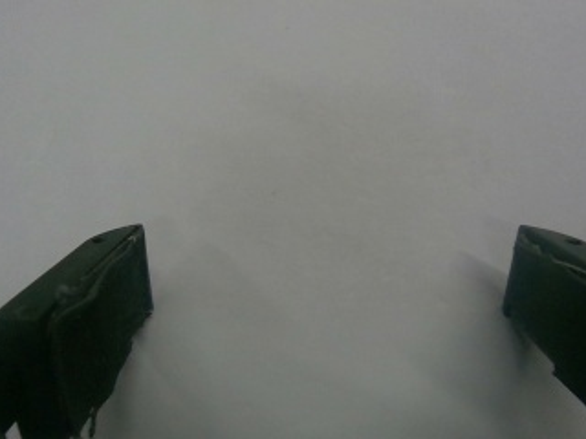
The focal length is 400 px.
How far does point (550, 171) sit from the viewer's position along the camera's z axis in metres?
0.117

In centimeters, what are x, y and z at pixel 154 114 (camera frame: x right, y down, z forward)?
(-4.5, -3.4, 12.8)

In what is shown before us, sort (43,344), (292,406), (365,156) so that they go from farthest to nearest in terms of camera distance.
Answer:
(365,156)
(292,406)
(43,344)

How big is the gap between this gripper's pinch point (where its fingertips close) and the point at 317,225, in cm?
0.5

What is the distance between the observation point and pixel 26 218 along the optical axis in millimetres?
115

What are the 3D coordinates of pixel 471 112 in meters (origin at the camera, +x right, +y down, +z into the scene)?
(0.057, -0.034, 0.126)

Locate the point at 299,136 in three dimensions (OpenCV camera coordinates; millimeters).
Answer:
(2, -26, 124)

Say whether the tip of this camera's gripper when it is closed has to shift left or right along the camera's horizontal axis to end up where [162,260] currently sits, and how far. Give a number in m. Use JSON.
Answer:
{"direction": "left", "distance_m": 0.045}

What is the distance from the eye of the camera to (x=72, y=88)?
134 millimetres

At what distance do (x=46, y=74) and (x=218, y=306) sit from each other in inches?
4.08

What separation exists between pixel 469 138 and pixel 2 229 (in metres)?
0.141

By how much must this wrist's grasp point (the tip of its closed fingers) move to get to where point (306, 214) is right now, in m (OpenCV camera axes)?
(-0.005, -0.008, 0.002)

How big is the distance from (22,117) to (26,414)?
0.347 ft

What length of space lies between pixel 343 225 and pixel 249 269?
0.095 ft

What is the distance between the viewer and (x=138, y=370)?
0.321 feet

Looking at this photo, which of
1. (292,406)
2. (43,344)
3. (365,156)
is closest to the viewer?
(43,344)

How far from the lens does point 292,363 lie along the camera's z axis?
0.098 meters

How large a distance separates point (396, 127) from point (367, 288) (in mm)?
52

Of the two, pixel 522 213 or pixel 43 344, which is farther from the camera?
pixel 522 213

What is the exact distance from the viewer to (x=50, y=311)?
2.36 inches

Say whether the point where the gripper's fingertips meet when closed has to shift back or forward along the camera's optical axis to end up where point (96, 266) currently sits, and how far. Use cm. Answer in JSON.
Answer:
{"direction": "back", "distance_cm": 4.1}

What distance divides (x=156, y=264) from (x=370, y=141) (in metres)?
0.072

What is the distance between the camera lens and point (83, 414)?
0.212 ft

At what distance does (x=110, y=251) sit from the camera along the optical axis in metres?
0.077

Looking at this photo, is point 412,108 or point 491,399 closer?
point 491,399

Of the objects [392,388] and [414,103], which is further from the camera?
[414,103]

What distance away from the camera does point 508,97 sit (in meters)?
0.129
